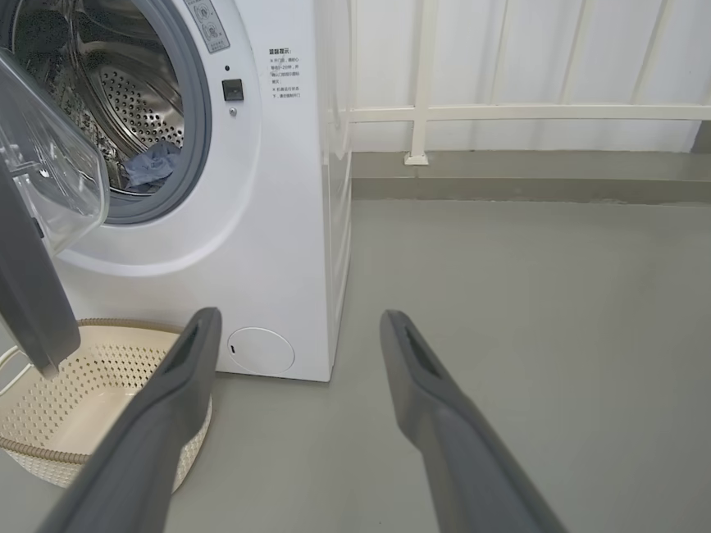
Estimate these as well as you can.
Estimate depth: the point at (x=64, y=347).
Somewhere near 25.6cm.
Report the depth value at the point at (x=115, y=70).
It's about 64.1cm away.
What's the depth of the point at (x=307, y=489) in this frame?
49.8cm from the camera.
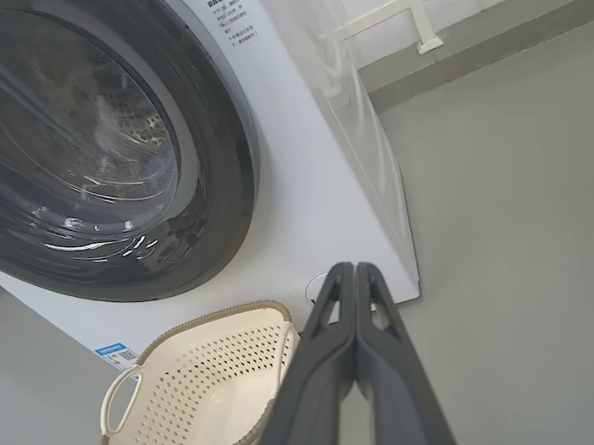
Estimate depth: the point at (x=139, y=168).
Somewhere near 52.2cm.
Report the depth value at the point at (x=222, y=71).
It's about 40.2cm away.
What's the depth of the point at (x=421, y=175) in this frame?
85.9cm from the camera.
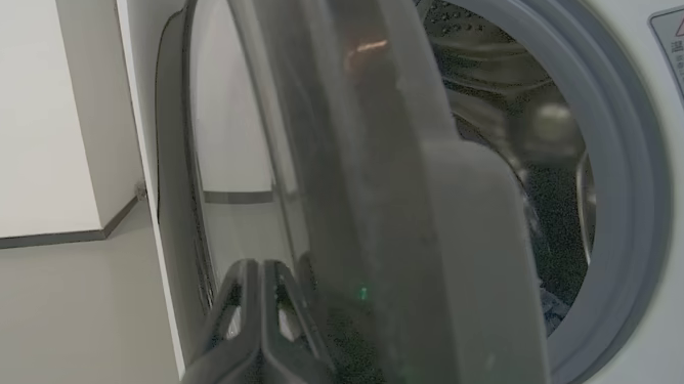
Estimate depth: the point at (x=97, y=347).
Somewhere near 91.2cm.
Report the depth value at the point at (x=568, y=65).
It's about 26.1cm away.
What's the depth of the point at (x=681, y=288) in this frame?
26.7cm from the camera.
